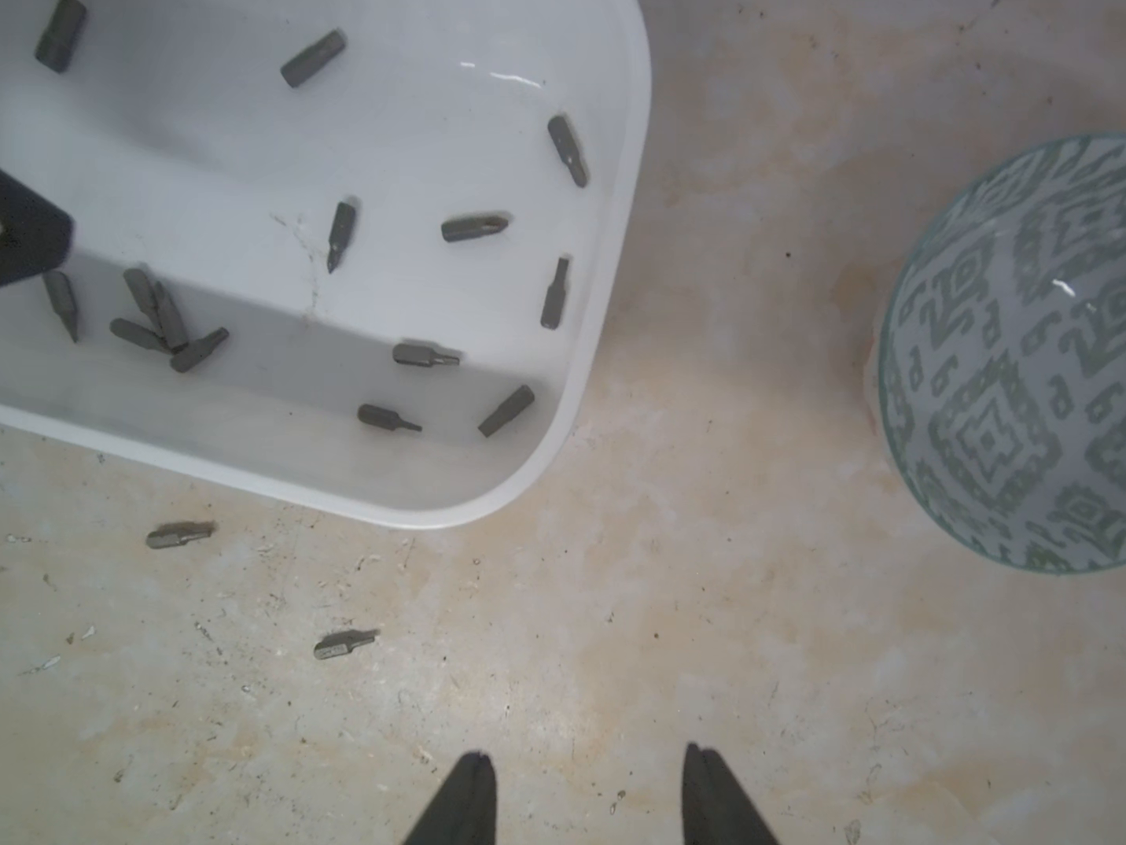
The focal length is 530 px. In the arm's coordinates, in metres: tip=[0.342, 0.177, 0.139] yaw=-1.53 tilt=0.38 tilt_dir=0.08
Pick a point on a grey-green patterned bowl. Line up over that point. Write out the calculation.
Grey-green patterned bowl: at (1080, 350)
Going straight down, the gripper lands at: (599, 553)
Gap right in the image ~ 0.176 m
Gap up in the image ~ 0.078 m
Image right, in the arm's axes = (cos(yaw), sin(yaw)) = (cos(-1.53), sin(-1.53)) = (0.041, -0.999)
Image up, in the arm's axes = (-sin(yaw), cos(yaw)) = (0.999, 0.041)
Move = gap right * image right + gap up * image up = 0.176 * (0.041, -0.999) + 0.078 * (0.999, 0.041) = (0.085, -0.173) m
Target = tip + move = (0.342, 0.177) + (0.085, -0.173) = (0.427, 0.004) m
Distance to move = sqrt(0.085**2 + (-0.173)**2) = 0.193 m
Lined up before the move (within 0.02 m)? 0.193 >= 0.02, so no
